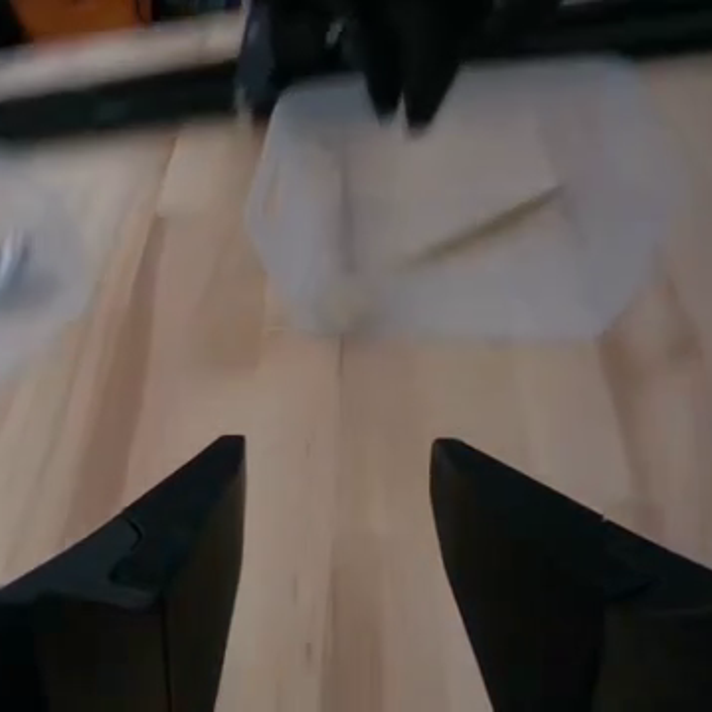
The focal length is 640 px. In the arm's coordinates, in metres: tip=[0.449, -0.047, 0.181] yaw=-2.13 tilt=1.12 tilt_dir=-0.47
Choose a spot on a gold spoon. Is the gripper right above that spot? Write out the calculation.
Gold spoon: at (509, 216)
Going straight down, the gripper lands: below the picture
Offset right in the picture ≈ 0.098 m
Offset up in the picture ≈ 0.276 m
Picture right, in the arm's axes = (cos(yaw), sin(yaw)) = (cos(-2.13), sin(-2.13)) = (-0.531, -0.848)
Picture up, in the arm's axes = (-sin(yaw), cos(yaw)) = (0.848, -0.531)
Move = offset right × picture right + offset up × picture up = 0.098 × (-0.531, -0.848) + 0.276 × (0.848, -0.531) = (0.182, -0.230) m
New position = tip + move = (0.449, -0.047) + (0.182, -0.230) = (0.631, -0.277) m
Length of the move = √(0.182² + (-0.230)²) = 0.293 m
Lined up (within 0.02 m)? 0.293 ≥ 0.02, so no
